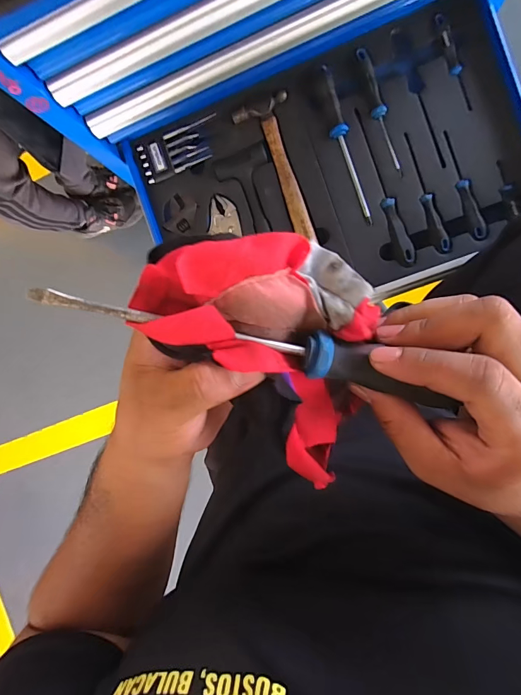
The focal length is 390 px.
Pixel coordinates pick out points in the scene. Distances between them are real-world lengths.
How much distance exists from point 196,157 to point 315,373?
60.9cm

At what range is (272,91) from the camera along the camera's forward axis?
2.064 ft

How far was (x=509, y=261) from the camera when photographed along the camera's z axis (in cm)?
44.4

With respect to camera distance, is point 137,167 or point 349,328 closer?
point 349,328

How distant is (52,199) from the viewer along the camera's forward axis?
108.2 centimetres

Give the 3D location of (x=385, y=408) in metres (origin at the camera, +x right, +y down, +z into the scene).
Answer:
(0.066, 0.032, 0.204)

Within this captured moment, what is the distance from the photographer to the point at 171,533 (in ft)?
0.990

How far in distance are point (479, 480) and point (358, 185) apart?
0.536 meters

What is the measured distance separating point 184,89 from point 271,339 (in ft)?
1.938

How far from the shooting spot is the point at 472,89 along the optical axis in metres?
0.586

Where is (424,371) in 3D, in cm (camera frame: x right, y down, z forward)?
(7.0, 1.0, 16.4)

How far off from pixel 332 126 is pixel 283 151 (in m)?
0.084

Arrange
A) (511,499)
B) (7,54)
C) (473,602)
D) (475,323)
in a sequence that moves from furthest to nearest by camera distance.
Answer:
(7,54), (473,602), (511,499), (475,323)

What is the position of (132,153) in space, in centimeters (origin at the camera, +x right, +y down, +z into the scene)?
(-22.2, -33.7, 66.8)

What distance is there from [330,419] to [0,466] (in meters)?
1.910

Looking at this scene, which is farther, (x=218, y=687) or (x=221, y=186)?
(x=221, y=186)

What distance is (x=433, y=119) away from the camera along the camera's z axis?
594 millimetres

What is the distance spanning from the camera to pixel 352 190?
0.612 metres

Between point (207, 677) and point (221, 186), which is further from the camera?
point (221, 186)

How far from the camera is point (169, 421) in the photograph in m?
0.185

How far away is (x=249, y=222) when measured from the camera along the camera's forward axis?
64.7cm

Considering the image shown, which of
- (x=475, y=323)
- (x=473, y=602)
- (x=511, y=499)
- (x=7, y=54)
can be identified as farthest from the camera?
(x=7, y=54)

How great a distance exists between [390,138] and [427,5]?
19.9 centimetres
